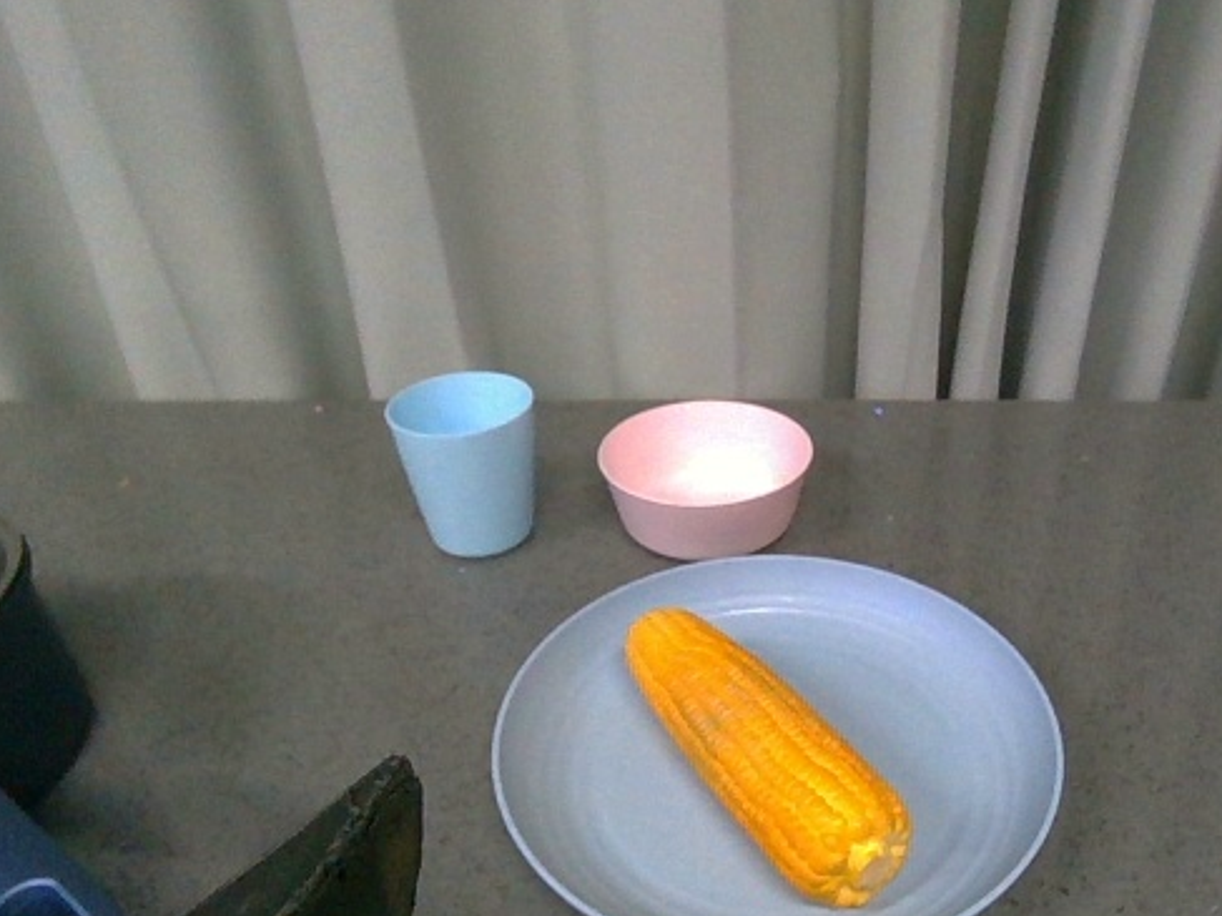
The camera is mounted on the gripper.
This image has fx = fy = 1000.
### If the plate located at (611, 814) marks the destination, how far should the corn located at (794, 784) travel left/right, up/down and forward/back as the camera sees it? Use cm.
Left 7.0cm / down 2.1cm / forward 4.1cm.

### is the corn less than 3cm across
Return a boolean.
False

